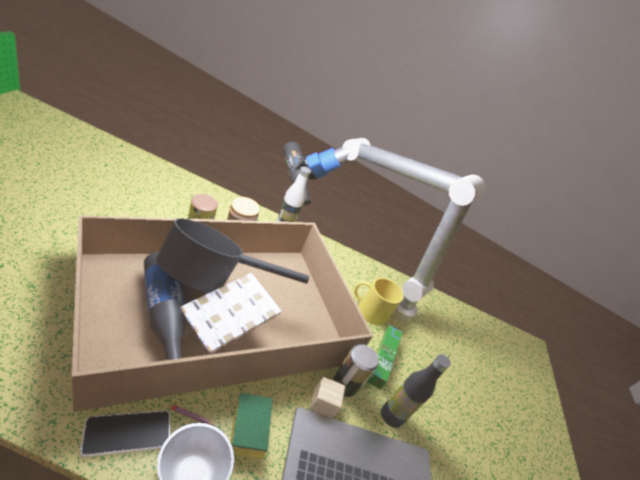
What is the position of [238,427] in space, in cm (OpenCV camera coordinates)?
(-15.3, 35.2, 76.0)

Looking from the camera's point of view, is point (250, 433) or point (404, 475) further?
point (404, 475)

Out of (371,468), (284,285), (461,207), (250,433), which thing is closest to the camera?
(250,433)

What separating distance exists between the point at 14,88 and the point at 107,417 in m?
1.236

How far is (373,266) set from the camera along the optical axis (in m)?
1.344

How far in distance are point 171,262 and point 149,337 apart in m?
0.171

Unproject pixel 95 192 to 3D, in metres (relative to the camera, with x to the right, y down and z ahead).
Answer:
(-0.636, -0.135, 1.148)

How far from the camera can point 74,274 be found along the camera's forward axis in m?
0.928

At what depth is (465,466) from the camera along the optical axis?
2.992ft

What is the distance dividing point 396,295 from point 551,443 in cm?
54.0

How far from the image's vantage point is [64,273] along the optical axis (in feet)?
3.020

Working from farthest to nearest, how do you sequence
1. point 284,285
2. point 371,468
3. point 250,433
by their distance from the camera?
1. point 284,285
2. point 371,468
3. point 250,433

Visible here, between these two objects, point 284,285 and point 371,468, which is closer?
point 371,468

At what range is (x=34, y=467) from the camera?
1354 mm

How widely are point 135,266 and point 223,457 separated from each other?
0.510 m

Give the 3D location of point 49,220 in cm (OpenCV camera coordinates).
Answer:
(-67.9, -4.9, 101.7)

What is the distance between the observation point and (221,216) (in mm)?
1263

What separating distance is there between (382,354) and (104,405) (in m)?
0.620

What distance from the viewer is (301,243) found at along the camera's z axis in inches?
48.50

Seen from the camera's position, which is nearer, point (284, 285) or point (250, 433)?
point (250, 433)

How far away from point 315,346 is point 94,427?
43.0cm

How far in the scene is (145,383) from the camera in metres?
0.739

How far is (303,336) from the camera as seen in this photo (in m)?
1.021
